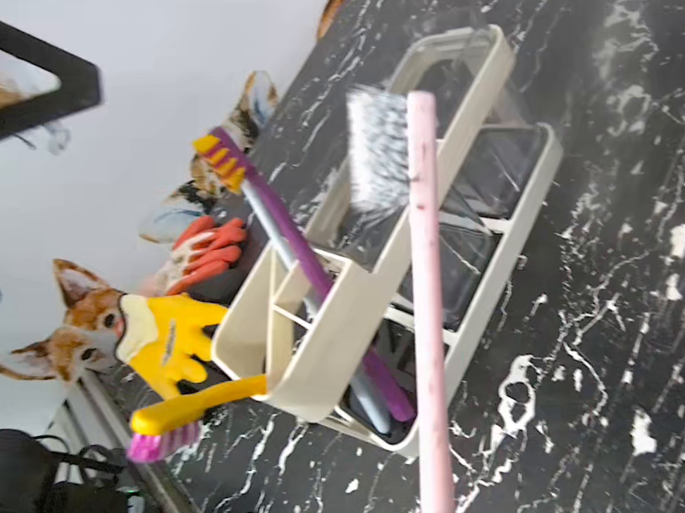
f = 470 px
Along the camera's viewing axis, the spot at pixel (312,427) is 0.36m out.
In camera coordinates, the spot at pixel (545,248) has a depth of 0.28m.
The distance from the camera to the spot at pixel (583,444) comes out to 0.22m.
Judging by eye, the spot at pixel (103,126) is 0.68m from the camera.
